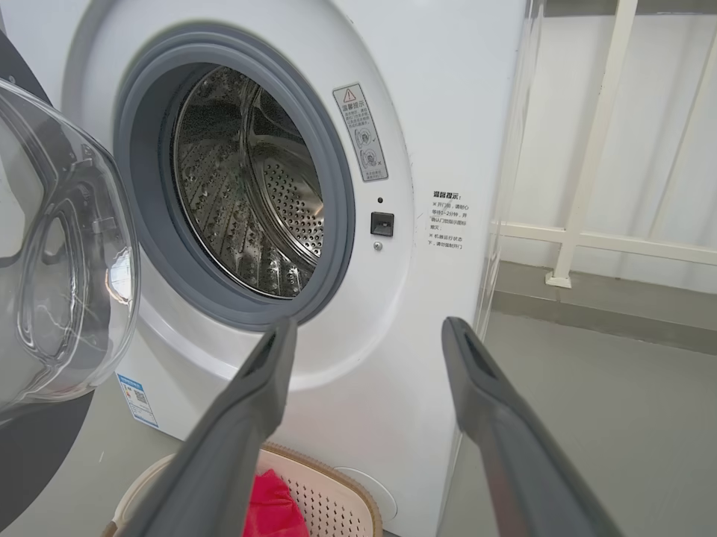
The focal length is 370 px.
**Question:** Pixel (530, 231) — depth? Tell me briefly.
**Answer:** From where the picture was taken, pixel (530, 231) is about 1.211 m away.

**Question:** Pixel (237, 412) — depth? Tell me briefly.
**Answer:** From where the picture was taken, pixel (237, 412) is about 0.075 m away.

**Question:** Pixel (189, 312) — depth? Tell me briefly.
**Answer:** From where the picture was taken, pixel (189, 312) is about 0.535 m away.

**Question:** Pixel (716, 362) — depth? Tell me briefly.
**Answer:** From where the picture was taken, pixel (716, 362) is about 0.952 m away.

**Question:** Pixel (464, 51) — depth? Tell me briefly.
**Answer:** From where the picture was taken, pixel (464, 51) is about 0.275 m away.

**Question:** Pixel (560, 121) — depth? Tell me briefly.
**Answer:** From where the picture was taken, pixel (560, 121) is about 1.159 m away.

